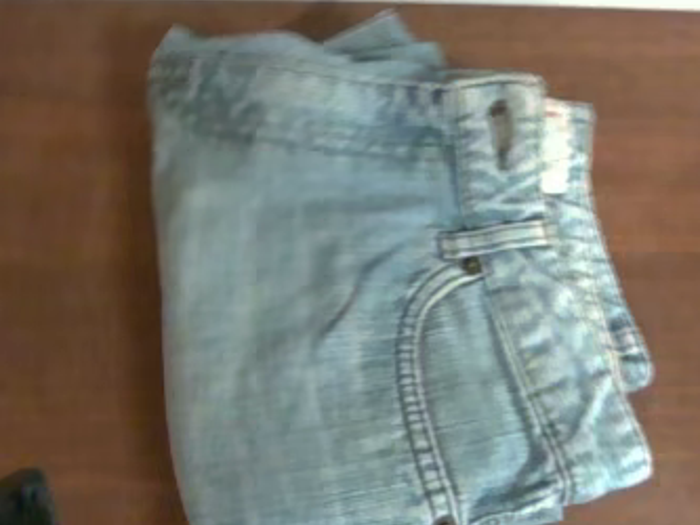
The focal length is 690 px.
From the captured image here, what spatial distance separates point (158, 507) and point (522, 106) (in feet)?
0.776

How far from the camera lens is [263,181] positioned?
307 mm

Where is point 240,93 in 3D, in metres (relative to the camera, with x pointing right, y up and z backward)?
(-0.049, 0.076, -0.312)

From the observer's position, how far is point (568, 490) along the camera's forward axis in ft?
0.895

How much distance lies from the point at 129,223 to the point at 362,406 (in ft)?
0.489

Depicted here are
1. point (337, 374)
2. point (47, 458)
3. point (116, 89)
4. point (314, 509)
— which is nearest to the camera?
point (314, 509)

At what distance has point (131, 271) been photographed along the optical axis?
331 millimetres

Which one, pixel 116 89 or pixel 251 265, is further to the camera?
pixel 116 89

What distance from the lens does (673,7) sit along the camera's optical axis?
389mm

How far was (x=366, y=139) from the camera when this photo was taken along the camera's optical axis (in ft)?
1.043

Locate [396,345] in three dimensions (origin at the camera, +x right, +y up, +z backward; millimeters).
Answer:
(20, -35, -292)

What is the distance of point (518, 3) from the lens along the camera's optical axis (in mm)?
386

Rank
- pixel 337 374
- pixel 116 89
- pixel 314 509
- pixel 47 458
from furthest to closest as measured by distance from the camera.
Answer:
pixel 116 89, pixel 47 458, pixel 337 374, pixel 314 509

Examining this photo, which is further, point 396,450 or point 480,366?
point 480,366

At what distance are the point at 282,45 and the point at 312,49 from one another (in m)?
0.014

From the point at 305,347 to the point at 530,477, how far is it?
107mm

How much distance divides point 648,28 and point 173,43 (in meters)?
0.266

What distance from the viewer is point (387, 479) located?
10.45 inches

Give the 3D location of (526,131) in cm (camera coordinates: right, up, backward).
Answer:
(8.0, 5.9, -30.3)

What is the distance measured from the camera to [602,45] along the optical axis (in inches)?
14.99

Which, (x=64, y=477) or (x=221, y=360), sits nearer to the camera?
(x=221, y=360)

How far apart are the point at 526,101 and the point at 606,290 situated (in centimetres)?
10.0

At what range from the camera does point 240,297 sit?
11.38 inches
